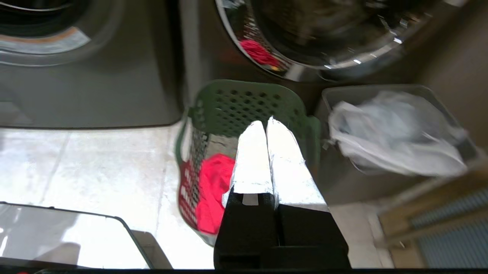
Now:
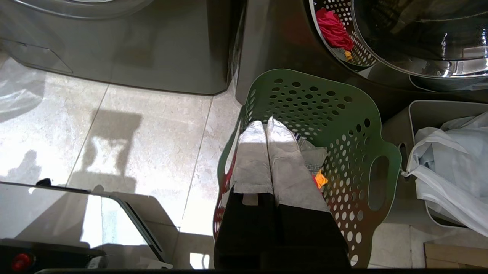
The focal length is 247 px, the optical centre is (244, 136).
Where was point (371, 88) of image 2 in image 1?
[293, 86]
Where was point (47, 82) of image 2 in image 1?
[6, 137]
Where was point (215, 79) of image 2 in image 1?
[170, 110]
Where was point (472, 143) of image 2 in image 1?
[371, 109]
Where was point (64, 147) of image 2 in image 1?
[26, 193]
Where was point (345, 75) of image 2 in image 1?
[273, 81]
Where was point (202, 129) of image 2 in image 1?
[164, 154]
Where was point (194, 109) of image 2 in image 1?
[155, 139]
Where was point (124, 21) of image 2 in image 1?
[83, 64]
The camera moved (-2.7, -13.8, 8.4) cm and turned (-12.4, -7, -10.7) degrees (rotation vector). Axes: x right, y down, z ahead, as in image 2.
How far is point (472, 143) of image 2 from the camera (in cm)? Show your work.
Match in image 1: (371, 109)
Lens distortion: small
Without the rotation = (371, 109) rotated by (12.4, 7, 10.7) degrees = (427, 79)
Shift in y = 79 − 143 = -64 px
Pixels from centre = 79 − 136 = -57 px
Depth = (focal length × move down − pixels from centre × move ahead) ÷ shift = (247 × (-13.8) − (-57) × 8.4) ÷ (-64) = (-3408.6 − (-478.8)) ÷ (-64) = -2929.8 ÷ (-64) = 45.8 cm
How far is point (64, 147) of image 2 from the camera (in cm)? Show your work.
Match in image 1: (26, 193)
Lens distortion: small
Without the rotation = (26, 193) rotated by (12.4, 7, 10.7) degrees = (75, 102)
Shift in y = 102 − 147 = -45 px
Pixels from centre = 102 − 136 = -34 px
Depth = (focal length × move down − pixels from centre × move ahead) ÷ shift = (247 × (-13.8) − (-34) × 8.4) ÷ (-45) = (-3408.6 − (-285.6)) ÷ (-45) = -3123 ÷ (-45) = 69.4 cm
